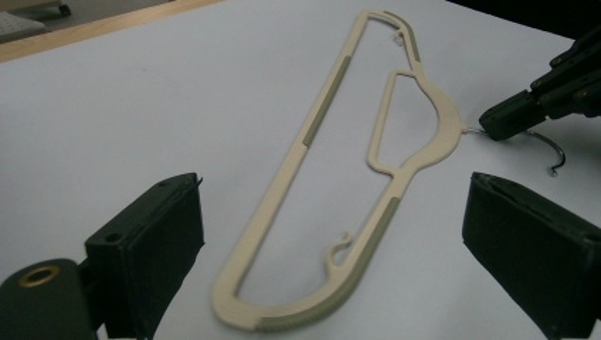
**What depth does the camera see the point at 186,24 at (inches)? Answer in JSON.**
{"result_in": 14.7}

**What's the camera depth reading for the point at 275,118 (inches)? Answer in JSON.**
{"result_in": 10.5}

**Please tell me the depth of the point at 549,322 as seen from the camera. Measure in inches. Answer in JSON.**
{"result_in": 2.6}

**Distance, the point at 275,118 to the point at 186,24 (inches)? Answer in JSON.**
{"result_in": 8.2}

